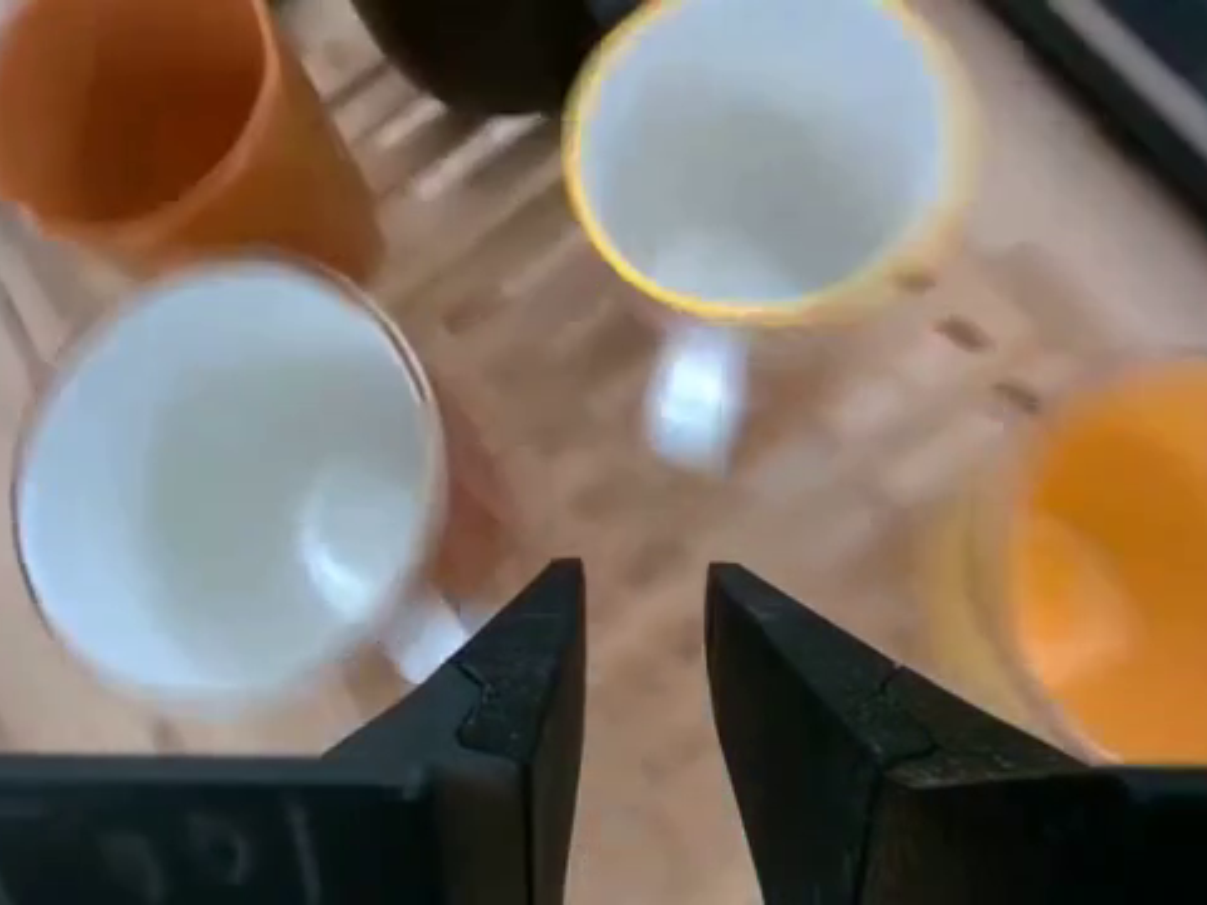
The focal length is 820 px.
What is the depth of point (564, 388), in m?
0.287
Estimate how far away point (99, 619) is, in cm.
16.5
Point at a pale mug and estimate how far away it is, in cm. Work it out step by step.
Position in the image: (144, 493)
Edge pixels: (194, 271), (264, 697)
Apparent size = sqrt((264 - 194)^2 + (697 - 271)^2) = 432 px
Actual size ≈ 9.1 cm
Depth = focal length * actual size / apparent size = 820 * 9.1 / 432 = 17.3 cm
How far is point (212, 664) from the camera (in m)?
0.167
